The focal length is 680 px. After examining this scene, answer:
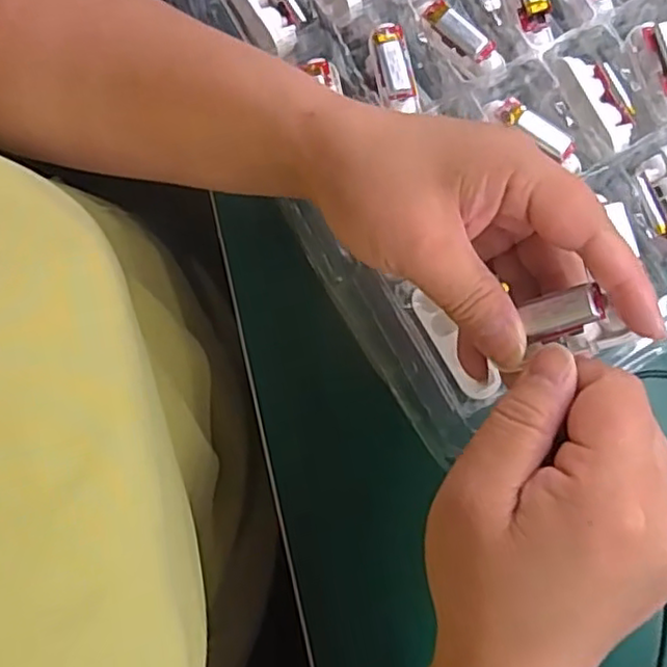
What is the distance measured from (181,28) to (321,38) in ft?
0.344

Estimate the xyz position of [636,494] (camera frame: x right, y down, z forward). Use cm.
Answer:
(9.5, 4.7, 21.0)

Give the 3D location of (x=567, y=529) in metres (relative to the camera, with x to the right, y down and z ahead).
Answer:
(0.073, 0.056, 0.212)

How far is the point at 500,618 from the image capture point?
0.733 ft

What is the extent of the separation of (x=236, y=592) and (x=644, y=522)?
292mm

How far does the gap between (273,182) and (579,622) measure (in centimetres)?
19.6

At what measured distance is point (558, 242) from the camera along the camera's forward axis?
0.235 meters

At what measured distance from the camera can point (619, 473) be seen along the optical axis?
21.2cm

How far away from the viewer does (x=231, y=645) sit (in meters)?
0.449

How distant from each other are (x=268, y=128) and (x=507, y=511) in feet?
0.529

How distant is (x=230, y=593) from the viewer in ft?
1.432

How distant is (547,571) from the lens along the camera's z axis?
0.708 ft

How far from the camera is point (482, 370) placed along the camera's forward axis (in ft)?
0.927

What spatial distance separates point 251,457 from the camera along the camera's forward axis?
0.450m

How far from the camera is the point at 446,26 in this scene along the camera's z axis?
33.7cm

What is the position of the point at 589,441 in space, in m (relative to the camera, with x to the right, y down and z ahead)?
(0.084, 0.032, 0.218)

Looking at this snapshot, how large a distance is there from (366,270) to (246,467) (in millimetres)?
164

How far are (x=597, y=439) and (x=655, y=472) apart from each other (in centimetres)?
2.0
